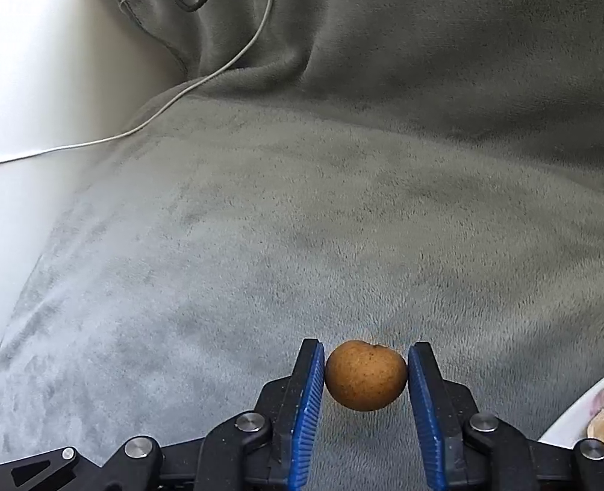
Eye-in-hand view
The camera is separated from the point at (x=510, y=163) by 163 mm.
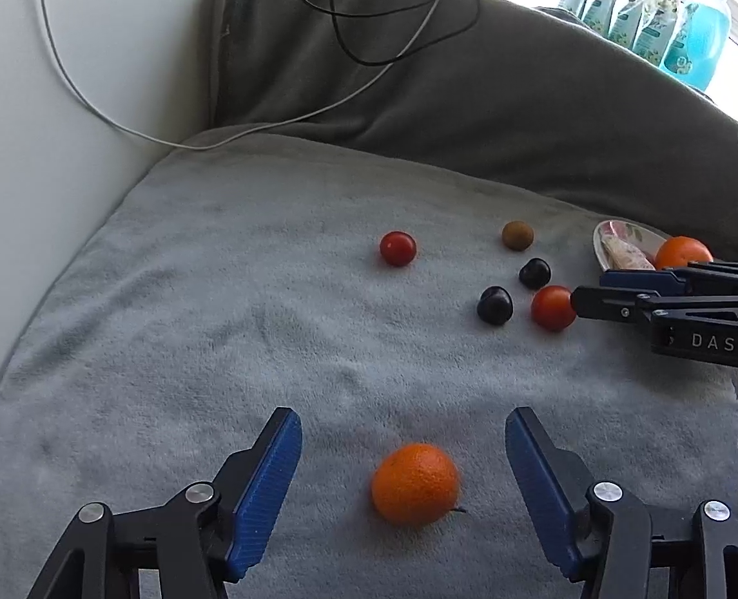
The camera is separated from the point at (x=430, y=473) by 145 mm.
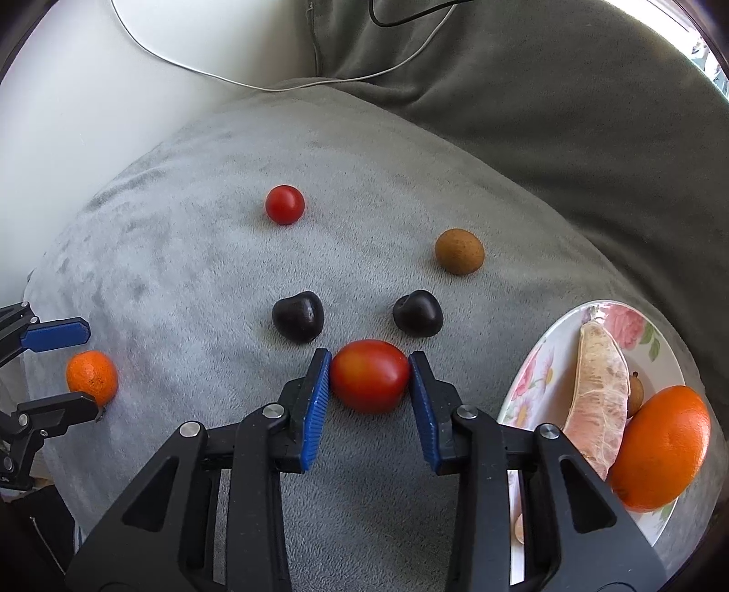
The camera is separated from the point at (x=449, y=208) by 178 mm.
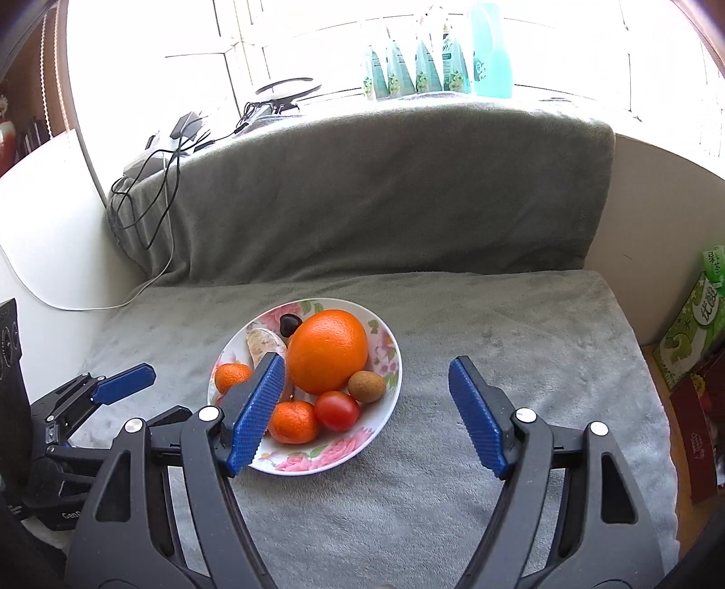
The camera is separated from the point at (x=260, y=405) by 85 mm.
